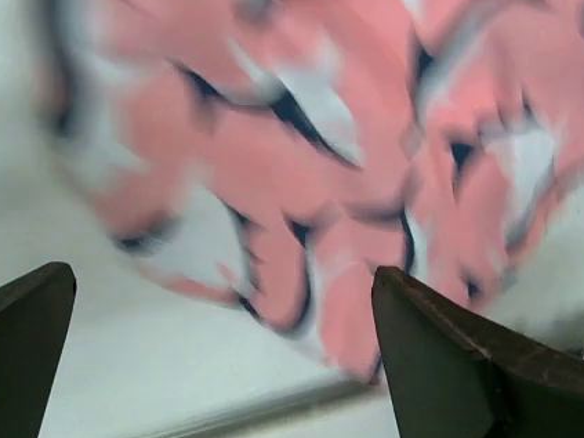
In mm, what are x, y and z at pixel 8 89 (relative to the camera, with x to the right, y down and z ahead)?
(-136, -63, 243)

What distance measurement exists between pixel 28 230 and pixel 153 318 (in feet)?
0.335

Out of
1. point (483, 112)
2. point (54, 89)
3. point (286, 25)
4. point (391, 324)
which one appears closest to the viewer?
point (391, 324)

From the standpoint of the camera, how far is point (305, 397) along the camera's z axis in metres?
0.451

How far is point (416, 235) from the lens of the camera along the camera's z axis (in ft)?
1.279

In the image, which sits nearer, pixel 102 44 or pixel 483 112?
pixel 102 44

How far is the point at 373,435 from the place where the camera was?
1.668 ft

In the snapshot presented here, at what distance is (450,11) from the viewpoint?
33.9 centimetres

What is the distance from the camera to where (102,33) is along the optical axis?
0.833ft

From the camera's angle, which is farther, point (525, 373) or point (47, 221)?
point (47, 221)

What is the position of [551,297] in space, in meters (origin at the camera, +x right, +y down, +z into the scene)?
(0.256, 0.078, 0.553)

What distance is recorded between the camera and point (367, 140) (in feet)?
1.157

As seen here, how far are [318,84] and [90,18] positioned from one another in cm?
13.5

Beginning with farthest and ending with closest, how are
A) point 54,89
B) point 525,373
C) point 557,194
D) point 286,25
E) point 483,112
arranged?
point 557,194 → point 483,112 → point 286,25 → point 54,89 → point 525,373

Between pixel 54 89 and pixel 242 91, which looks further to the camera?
pixel 242 91

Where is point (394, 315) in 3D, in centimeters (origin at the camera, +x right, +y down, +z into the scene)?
(2.4, 2.3, 13.0)

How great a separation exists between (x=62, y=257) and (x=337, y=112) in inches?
7.32

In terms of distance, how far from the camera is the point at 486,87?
0.367m

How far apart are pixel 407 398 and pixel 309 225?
0.247m

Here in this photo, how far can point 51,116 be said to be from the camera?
0.258 metres

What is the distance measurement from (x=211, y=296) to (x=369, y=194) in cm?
12.8

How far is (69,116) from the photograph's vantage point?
263 millimetres

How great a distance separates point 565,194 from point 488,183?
101 millimetres
